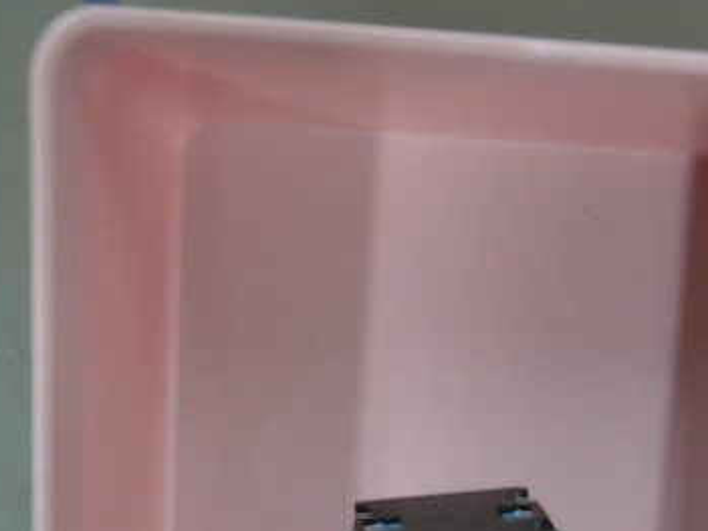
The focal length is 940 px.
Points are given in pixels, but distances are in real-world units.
(1) Checking: how far is point [418, 112] from point [297, 122]?
Solution: Around 4.3cm, point to point.
(2) Relative to the camera, is point [650, 85] nearer than point [418, 112]? (yes/no)
Solution: yes
(3) Point [15, 513] is how far from the camera?
Solution: Approximately 29.4cm.
